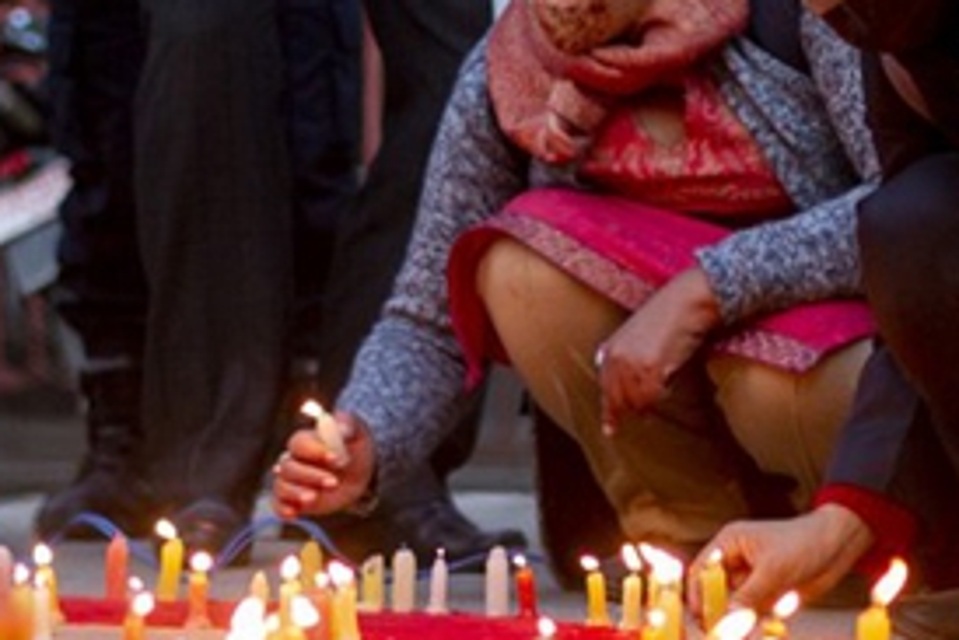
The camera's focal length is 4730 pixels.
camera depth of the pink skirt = 4.70 meters
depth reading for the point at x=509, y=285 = 4.75 meters
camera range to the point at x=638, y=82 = 4.67 meters
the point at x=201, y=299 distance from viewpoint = 5.14 meters
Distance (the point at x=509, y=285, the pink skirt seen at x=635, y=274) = 0.14 meters
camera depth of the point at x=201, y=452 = 5.18 meters
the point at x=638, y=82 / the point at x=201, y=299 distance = 0.68 meters
